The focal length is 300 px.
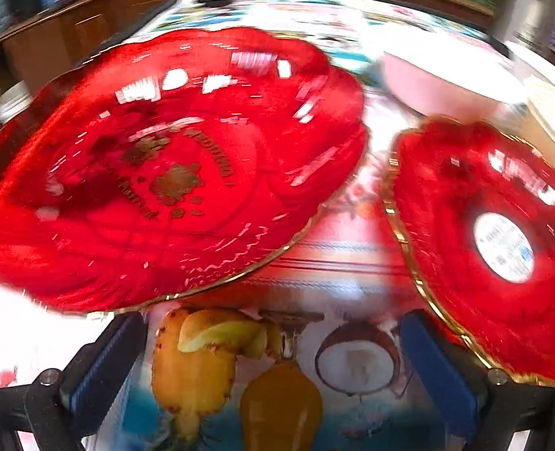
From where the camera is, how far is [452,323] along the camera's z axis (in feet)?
0.280

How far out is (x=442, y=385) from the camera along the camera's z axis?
72 millimetres

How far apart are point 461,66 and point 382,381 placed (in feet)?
0.827

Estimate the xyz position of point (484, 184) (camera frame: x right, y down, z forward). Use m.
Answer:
(0.123, -0.024, 0.148)

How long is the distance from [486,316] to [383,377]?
5.7 cm

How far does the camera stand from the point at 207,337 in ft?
0.345

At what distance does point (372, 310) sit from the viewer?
114 mm

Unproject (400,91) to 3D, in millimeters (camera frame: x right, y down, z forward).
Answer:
(86, -93, 184)

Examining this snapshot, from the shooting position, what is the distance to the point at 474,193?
0.146m

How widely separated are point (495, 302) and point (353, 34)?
1.040 ft

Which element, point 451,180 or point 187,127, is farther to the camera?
point 187,127

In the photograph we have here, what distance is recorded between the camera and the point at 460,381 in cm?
6.4

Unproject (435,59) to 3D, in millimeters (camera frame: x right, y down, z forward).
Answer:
(137, -143, 206)

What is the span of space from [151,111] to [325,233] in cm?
13.9

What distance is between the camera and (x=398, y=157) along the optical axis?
0.418 feet

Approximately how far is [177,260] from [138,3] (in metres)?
1.349

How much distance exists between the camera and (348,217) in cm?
14.1

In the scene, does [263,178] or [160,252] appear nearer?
[160,252]

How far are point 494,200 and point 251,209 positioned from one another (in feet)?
0.460

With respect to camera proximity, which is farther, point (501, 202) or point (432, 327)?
point (501, 202)

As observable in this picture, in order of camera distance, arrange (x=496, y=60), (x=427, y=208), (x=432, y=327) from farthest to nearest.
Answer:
(x=496, y=60)
(x=427, y=208)
(x=432, y=327)

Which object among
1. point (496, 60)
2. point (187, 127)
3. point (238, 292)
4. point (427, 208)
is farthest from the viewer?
point (496, 60)

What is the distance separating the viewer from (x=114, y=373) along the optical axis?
7.8 cm
